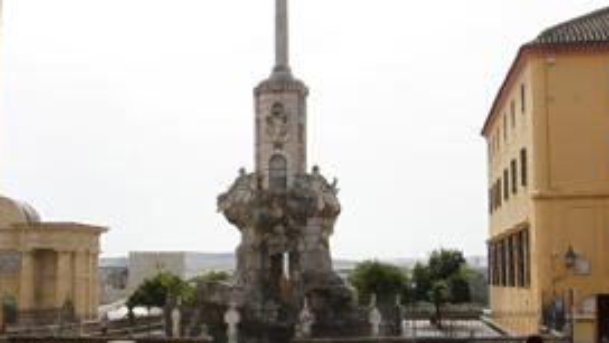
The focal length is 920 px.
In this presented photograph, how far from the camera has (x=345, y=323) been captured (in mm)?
37097

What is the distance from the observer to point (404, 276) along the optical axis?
68446 millimetres

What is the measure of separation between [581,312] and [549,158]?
225 inches

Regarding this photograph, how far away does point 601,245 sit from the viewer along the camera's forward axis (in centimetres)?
3394

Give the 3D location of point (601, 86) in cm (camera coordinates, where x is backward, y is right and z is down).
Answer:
(-3513, 1071, -306)

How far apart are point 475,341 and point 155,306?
3661cm

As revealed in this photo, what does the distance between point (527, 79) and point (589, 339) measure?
33.5 ft

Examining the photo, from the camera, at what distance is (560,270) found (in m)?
33.9

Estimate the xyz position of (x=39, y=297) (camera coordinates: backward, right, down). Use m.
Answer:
(-47.03, -13.87, 6.55)

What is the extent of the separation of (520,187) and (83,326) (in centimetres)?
1869

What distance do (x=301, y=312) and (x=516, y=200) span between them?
1118 cm

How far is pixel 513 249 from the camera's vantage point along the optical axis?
4147 cm

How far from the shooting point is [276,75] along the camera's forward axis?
46.3m

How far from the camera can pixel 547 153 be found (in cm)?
3489

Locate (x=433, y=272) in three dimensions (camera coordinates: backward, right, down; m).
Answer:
(-65.31, 8.85, 7.05)

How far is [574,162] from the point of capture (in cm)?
3472

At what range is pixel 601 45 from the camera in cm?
3507
